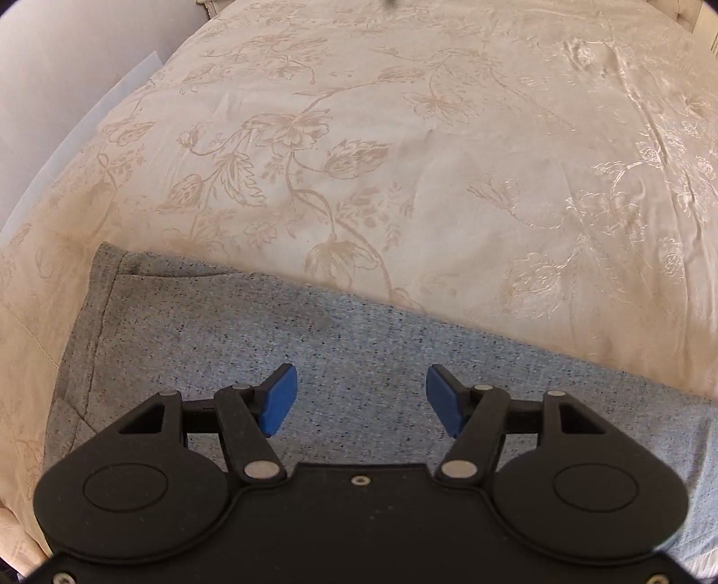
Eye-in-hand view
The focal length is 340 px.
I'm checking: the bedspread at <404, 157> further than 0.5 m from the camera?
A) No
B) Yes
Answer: A)
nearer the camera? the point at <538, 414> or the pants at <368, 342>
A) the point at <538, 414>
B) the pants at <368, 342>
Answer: A)
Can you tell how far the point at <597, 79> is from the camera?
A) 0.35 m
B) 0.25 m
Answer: A)
